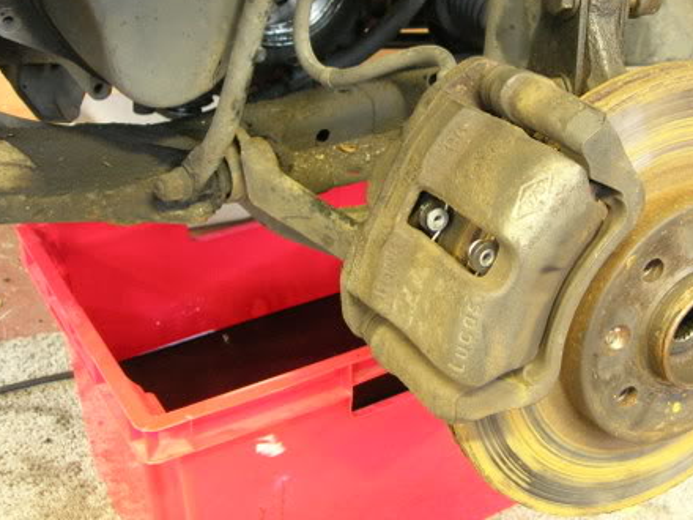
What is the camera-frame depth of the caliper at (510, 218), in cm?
55.1
